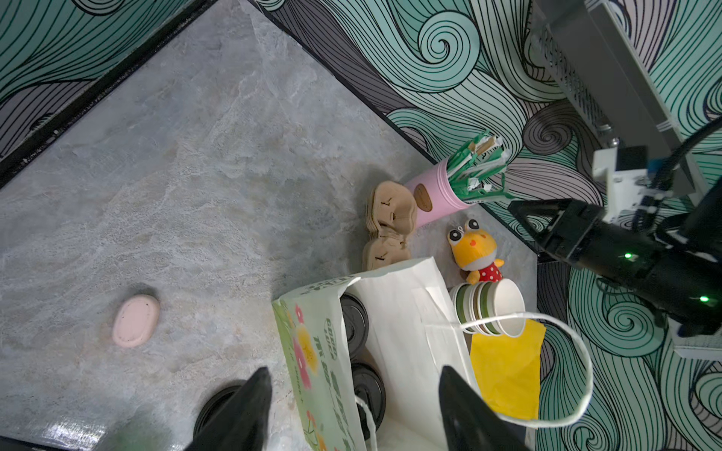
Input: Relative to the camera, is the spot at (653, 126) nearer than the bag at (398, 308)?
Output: Nope.
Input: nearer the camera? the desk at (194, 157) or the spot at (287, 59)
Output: The desk at (194, 157) is in front.
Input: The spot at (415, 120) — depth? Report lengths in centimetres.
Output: It's roughly 67.4 centimetres from the lens.
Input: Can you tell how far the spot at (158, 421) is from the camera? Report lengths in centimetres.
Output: It's roughly 31.4 centimetres from the lens.
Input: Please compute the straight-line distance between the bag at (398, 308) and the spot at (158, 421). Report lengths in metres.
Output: Looks like 0.328 metres.
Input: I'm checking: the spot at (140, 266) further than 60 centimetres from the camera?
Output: Nope.
